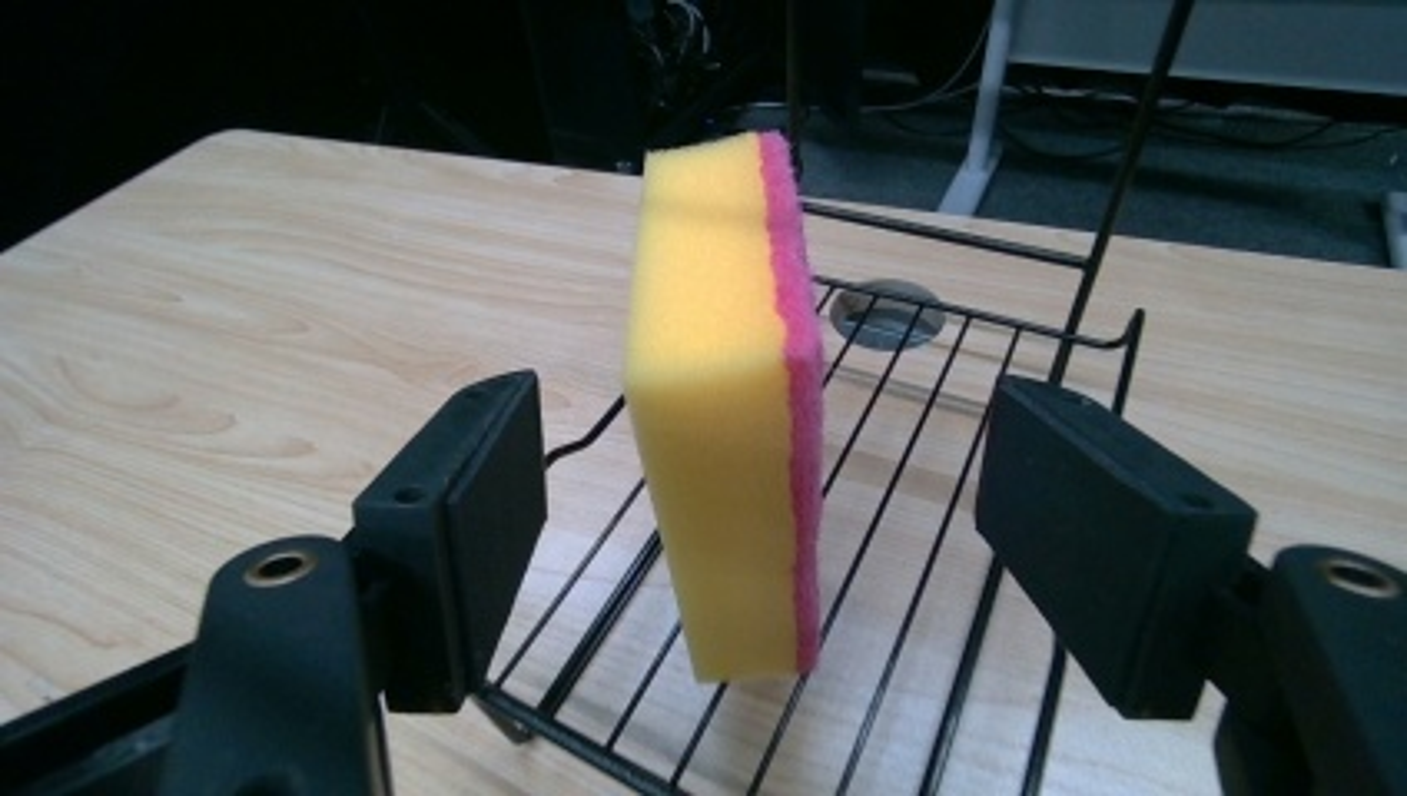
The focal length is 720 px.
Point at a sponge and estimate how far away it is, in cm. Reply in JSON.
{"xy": [725, 326], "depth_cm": 10.8}
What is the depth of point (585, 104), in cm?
148.2
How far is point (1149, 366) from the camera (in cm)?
28.1
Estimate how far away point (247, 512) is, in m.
0.285
